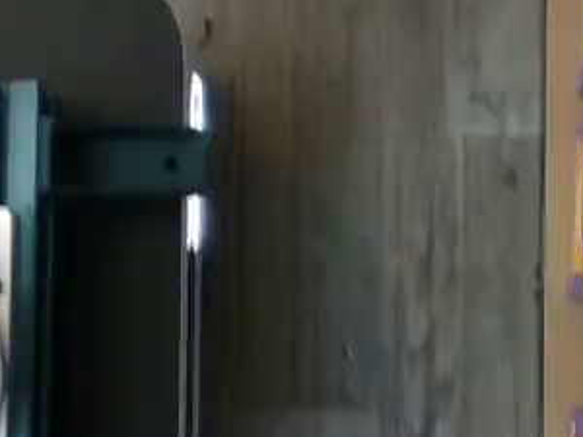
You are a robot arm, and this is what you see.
As seen in the photo, which lies farther from the camera: the spot at (344,393) or the spot at (138,412)? -> The spot at (344,393).
What is the true 3D distance from the spot at (193,362) to the spot at (453,119)? -> Roughly 398 millimetres.
Out of the spot at (193,362) and the spot at (391,317), which is closer in? -> The spot at (193,362).
How far from the camera would you say the spot at (16,4) is? -> Roughly 746 millimetres.
